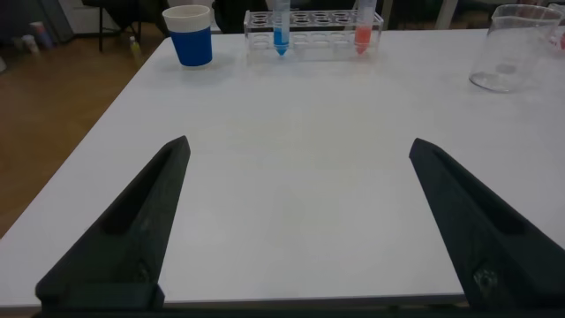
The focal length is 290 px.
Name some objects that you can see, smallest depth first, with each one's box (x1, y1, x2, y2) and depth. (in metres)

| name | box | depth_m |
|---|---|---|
| clear beaker | [470, 4, 563, 92] | 0.379 |
| blue and white cup | [162, 5, 212, 66] | 0.450 |
| tube with red liquid | [355, 0, 377, 55] | 0.501 |
| tube with blue liquid | [273, 0, 290, 57] | 0.504 |
| clear test tube rack | [244, 10, 383, 63] | 0.576 |
| yellow bottle | [130, 36, 144, 68] | 2.138 |
| white bottle | [22, 34, 40, 54] | 2.445 |

